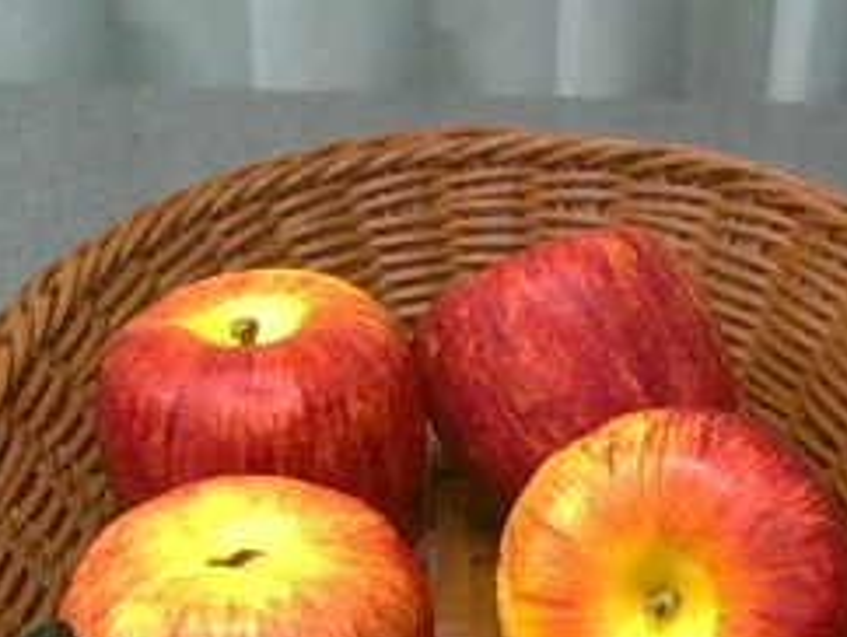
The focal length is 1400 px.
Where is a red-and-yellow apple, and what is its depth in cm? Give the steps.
Position in the image: (257, 372)
Endpoints: (100, 378), (421, 406)
Apparent size = sqrt((421 - 100)^2 + (406 - 378)^2) = 322 px
Actual size: about 6.8 cm
Distance = focal length * actual size / apparent size = 1400 * 6.8 / 322 = 29.6 cm
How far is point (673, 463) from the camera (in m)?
0.250
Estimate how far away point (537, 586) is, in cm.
24.7
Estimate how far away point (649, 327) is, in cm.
29.8
